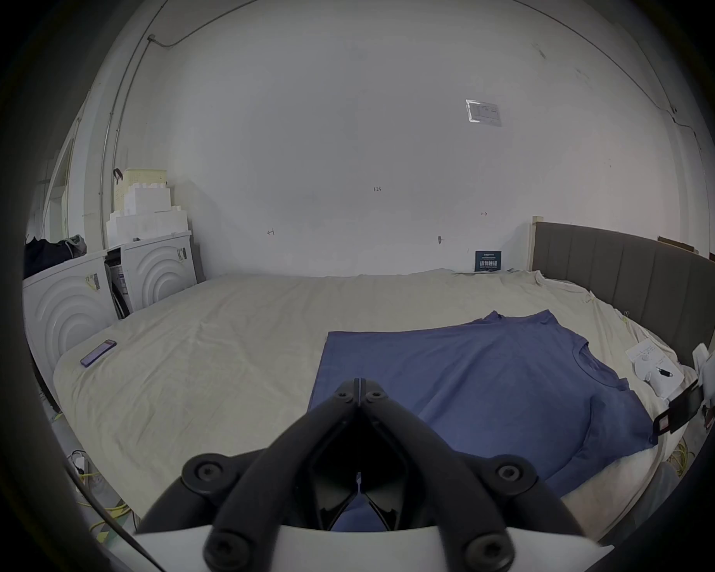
[INFO] farther of point x=506, y=199 and point x=202, y=319: point x=506, y=199
[INFO] point x=330, y=310 distance from viewpoint: 0.706 m
[INFO] nearest to cam (point x=409, y=379|point x=357, y=260): point x=409, y=379
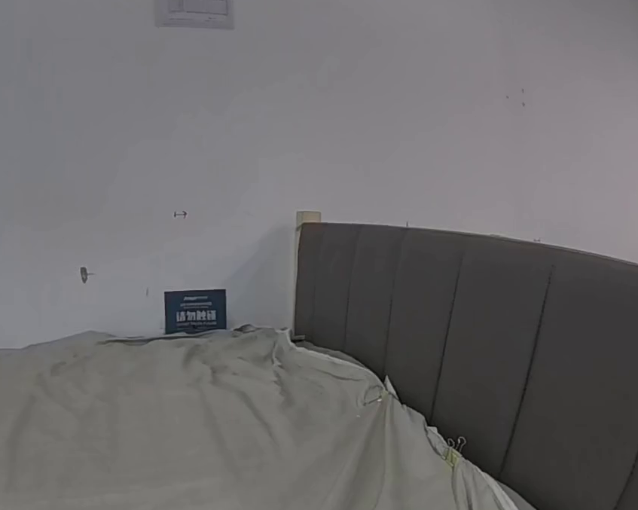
[INFO] farther of point x=128, y=382 and point x=333, y=196: point x=333, y=196
[INFO] point x=295, y=358 distance from viewpoint: 0.873 m
[INFO] nearest to cam (point x=111, y=462|point x=13, y=172): point x=111, y=462
